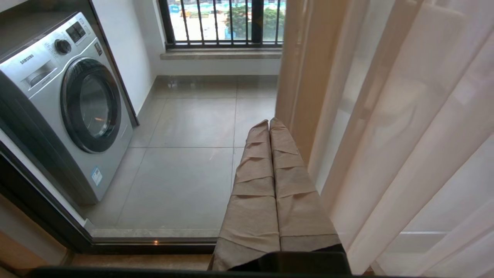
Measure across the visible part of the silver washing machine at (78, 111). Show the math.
Actual span ≈ 80.3 cm
Opposite edges: (34, 27), (113, 176)
Apparent span = √((113 − 34)² + (176 − 27)²) = 169 px
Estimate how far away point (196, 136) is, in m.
1.747
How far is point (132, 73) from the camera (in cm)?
176.4
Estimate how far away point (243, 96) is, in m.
2.059
